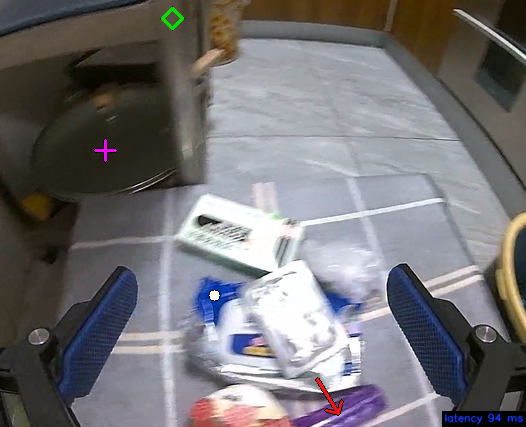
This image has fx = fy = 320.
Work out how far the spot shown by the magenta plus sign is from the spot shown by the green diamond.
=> About 10.9 in.
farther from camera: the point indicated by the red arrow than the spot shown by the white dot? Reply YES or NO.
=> NO.
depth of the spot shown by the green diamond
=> About 9.4 in.
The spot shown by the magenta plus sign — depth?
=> About 17.6 in.
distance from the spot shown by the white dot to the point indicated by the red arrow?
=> About 6.4 in.
